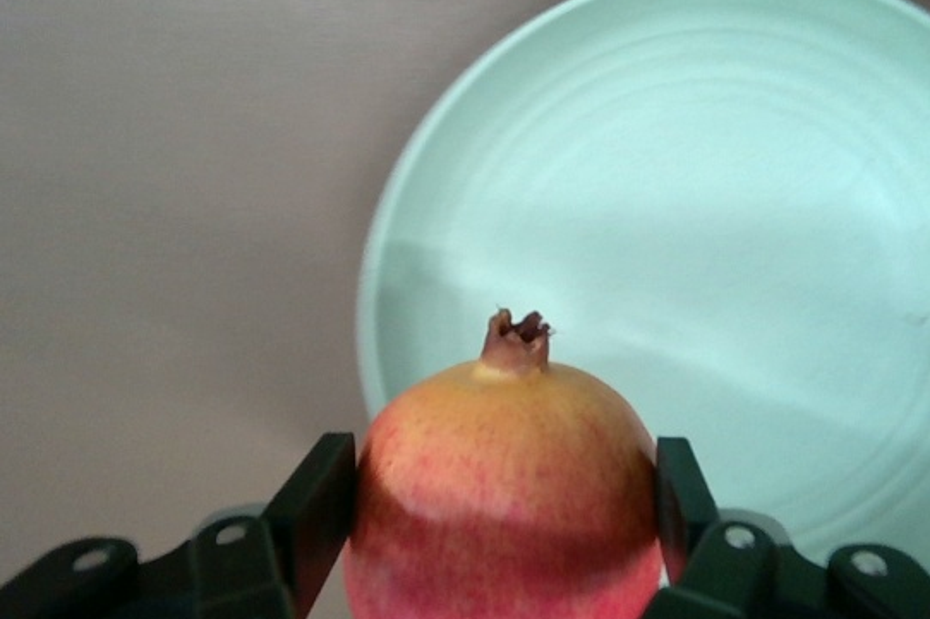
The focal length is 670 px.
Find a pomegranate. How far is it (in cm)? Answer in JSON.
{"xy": [505, 510], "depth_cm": 12.5}
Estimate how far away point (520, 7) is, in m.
0.22
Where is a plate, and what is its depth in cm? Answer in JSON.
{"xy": [783, 211], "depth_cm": 22.3}
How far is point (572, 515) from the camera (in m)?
0.13
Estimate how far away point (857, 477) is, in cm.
23.3
